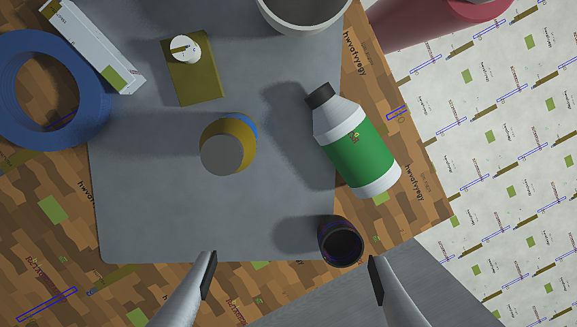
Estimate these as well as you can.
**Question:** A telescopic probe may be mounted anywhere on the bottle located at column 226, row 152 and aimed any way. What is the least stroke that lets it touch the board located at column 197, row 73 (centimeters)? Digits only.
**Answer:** 2

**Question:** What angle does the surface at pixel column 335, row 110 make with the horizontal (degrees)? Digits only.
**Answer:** 34

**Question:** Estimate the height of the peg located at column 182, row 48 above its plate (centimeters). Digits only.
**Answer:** 3

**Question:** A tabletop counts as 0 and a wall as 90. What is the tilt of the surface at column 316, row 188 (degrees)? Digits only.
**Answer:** 0

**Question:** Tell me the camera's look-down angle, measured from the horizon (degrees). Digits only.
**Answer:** 77

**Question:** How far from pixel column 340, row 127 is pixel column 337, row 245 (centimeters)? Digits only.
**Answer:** 15

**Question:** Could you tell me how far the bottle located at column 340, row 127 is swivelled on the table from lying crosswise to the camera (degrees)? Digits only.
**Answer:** 54

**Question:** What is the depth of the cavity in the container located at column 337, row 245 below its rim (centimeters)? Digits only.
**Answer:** 3

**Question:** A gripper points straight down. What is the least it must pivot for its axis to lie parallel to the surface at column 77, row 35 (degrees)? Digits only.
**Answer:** 90

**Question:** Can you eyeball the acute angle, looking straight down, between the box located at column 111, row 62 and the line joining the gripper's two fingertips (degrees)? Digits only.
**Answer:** 48

